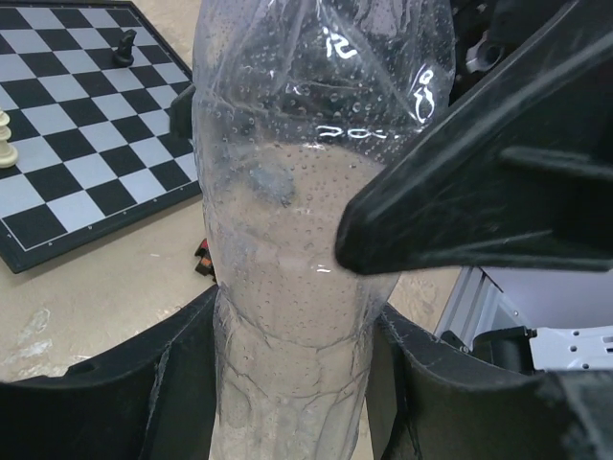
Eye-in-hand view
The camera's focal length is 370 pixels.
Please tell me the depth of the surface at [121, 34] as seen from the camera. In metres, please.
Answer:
0.497 m.
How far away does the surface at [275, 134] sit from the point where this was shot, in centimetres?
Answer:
7.9 cm.
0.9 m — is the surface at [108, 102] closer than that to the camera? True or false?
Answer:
True.
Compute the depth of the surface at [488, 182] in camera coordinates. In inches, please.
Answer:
2.7 in.
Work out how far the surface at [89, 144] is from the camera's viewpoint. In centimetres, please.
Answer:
38.9 cm.
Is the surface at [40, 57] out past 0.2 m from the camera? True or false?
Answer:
True.
